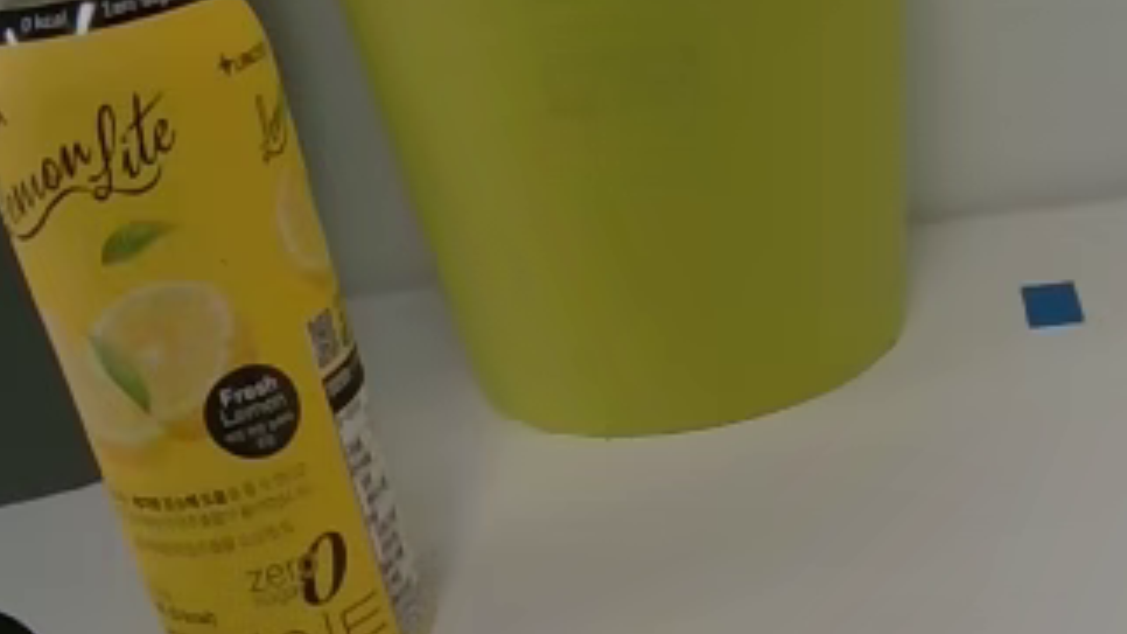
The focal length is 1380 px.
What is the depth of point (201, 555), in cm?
30.9
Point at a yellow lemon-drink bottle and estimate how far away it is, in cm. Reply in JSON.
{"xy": [194, 295], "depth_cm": 28.6}
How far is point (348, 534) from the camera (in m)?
0.322
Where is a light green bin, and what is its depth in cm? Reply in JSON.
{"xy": [631, 5], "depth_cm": 37.0}
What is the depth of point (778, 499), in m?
0.391
